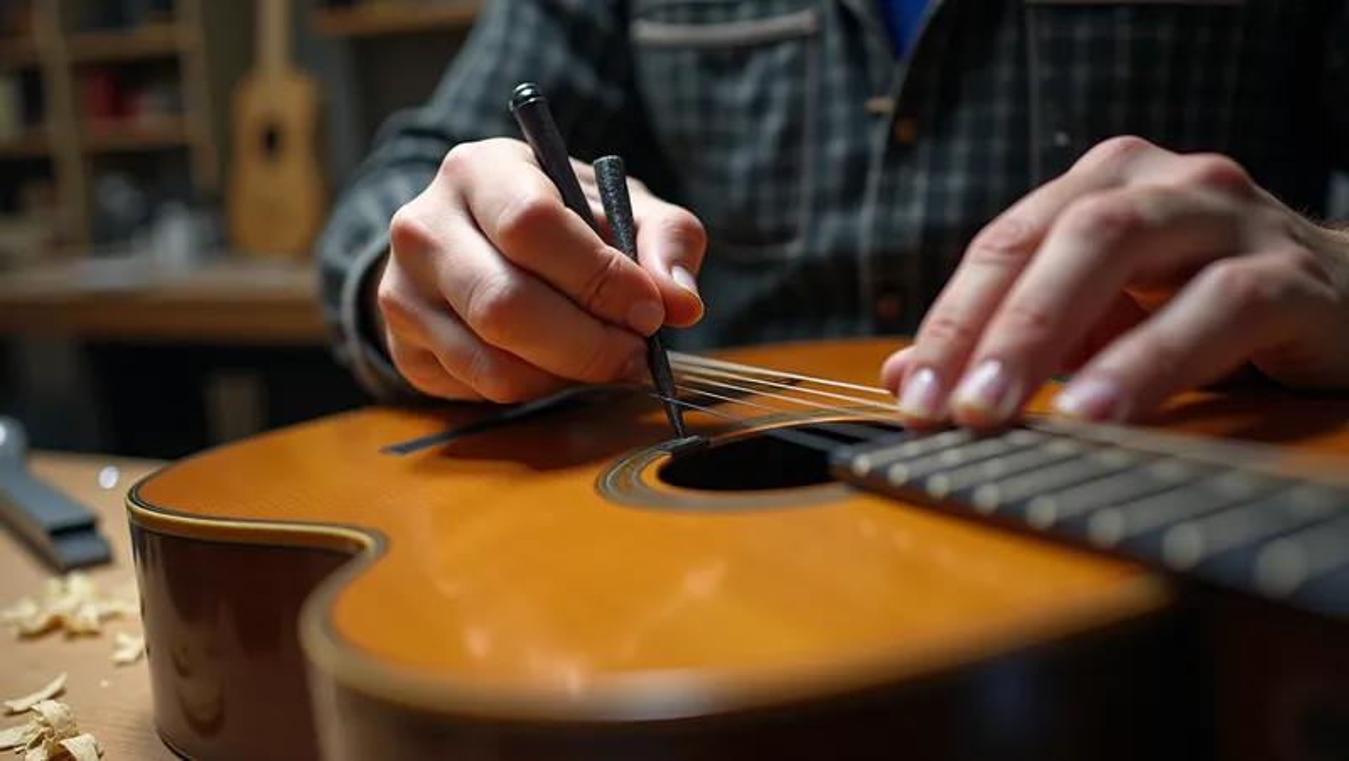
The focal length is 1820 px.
Input: What's the range from the camera to the guitar soundhole at (759, 463)?
Output: Approx. 0.693 m
Input: Whats the length of the guitar soundhole at (759, 463)
Output: Approx. 0.090 m
